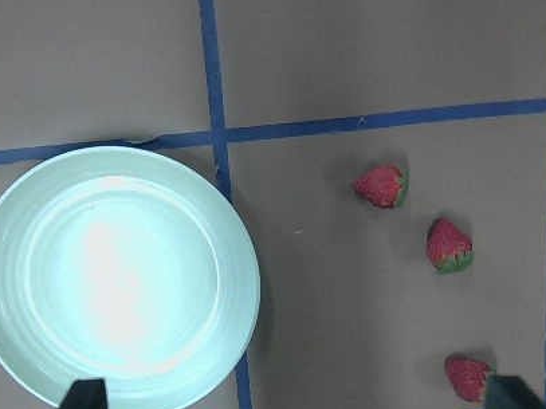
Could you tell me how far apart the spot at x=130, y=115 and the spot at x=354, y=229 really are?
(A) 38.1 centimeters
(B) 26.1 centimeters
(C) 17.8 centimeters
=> (C)
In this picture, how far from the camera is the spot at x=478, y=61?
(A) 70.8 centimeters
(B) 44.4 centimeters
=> (B)
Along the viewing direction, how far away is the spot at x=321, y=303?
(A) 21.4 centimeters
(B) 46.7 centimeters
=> (B)
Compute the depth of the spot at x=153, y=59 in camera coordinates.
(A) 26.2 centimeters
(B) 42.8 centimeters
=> (B)
